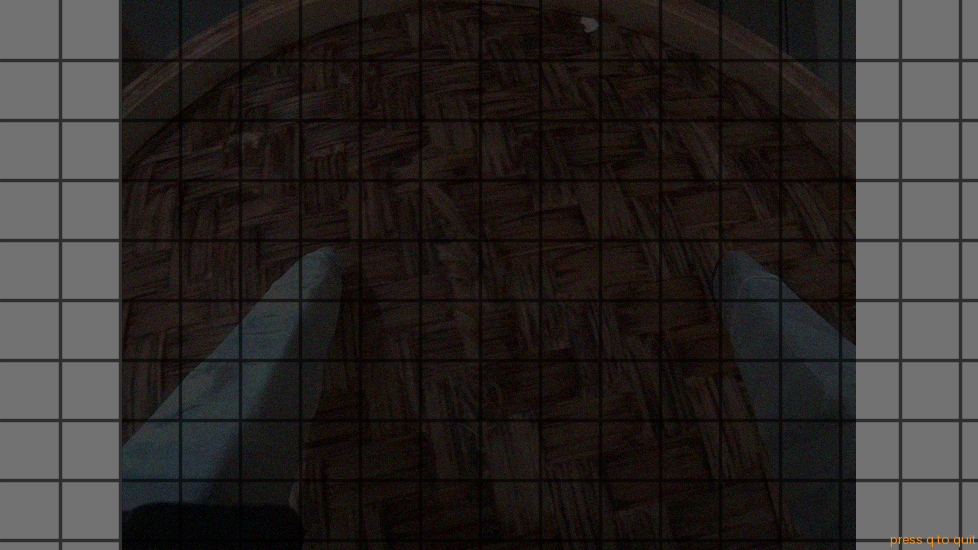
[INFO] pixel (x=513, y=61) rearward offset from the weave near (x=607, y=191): 0.9 inches
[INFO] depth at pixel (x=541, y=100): 6.1 inches
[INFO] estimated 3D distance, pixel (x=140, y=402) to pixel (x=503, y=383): 3.6 inches
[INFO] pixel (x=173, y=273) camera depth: 5.3 inches
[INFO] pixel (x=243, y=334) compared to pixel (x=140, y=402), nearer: Pixel (x=243, y=334)
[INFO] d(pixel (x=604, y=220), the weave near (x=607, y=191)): 0.4 inches
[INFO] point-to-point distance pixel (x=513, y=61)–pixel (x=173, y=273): 4.8 inches
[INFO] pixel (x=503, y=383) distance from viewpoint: 4.7 inches
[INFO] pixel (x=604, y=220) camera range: 5.3 inches
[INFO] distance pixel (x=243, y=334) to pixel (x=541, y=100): 4.3 inches
